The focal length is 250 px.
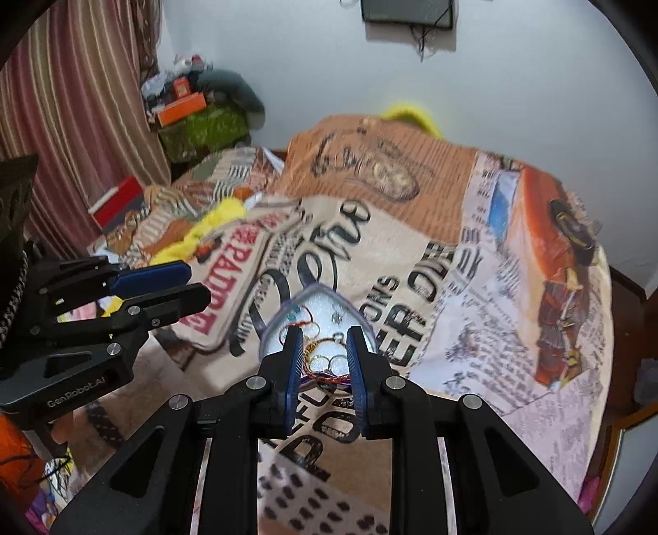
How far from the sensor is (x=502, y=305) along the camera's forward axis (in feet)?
0.870

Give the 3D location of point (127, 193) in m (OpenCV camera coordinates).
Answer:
(-0.868, -0.353, 0.857)

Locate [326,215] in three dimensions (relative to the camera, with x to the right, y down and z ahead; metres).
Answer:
(0.009, -0.085, 0.370)

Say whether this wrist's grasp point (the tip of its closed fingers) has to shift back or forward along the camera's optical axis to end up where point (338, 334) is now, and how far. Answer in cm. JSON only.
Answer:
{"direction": "forward", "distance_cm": 9.2}

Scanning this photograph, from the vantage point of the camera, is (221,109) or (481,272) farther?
(221,109)

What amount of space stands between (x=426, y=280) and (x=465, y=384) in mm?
119

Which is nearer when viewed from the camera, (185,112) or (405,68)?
(405,68)

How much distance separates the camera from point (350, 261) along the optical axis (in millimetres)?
283

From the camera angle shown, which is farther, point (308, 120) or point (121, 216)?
point (308, 120)

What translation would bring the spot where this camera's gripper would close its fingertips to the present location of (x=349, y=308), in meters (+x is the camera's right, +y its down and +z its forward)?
(0.025, -0.003, 0.103)

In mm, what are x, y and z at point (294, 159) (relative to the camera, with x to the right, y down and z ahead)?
(-56, -242, 509)

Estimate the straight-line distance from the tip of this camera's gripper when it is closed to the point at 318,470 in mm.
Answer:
104

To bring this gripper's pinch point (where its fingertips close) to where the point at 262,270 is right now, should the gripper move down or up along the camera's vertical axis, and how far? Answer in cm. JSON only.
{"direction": "up", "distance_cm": 3.8}

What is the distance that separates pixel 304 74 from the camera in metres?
1.055

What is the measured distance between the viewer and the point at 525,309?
0.265 metres

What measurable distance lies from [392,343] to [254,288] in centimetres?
15.8

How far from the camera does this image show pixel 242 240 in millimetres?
312

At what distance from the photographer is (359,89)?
1018 millimetres

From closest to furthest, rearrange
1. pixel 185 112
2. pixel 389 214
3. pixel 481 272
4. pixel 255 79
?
pixel 481 272 < pixel 389 214 < pixel 185 112 < pixel 255 79

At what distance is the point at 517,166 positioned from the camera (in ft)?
1.409

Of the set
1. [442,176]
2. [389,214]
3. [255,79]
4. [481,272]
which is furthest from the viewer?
[255,79]

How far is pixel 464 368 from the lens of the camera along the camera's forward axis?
7.47 inches

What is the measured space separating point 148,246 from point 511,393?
2.826 ft

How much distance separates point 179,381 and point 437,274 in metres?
0.290

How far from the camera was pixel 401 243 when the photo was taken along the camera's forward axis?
0.310 m

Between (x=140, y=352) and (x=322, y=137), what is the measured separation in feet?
1.619

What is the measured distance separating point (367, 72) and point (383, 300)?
120.3 centimetres
